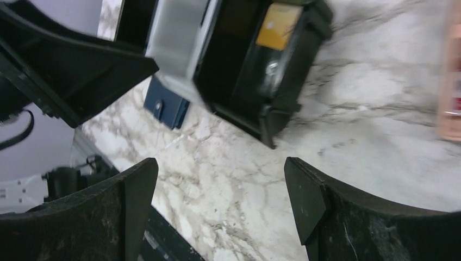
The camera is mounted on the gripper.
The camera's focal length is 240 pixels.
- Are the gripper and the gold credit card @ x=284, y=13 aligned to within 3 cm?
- no
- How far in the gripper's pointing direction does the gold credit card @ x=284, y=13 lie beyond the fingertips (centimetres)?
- approximately 22.9 cm
